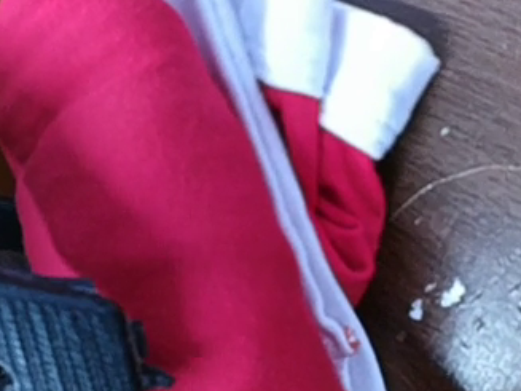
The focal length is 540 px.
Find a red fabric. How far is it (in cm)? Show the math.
Pixel: (340, 181)
Edge pixels: (306, 96), (373, 271)
Apparent size = √((373 - 306)² + (271 - 96)²) = 187 px
Real size ≈ 3.1 cm
Distance = focal length · real size / apparent size = 540 · 3.1 / 187 = 9.0 cm
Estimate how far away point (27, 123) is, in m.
0.077
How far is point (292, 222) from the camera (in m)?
0.082
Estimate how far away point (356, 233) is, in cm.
8.7
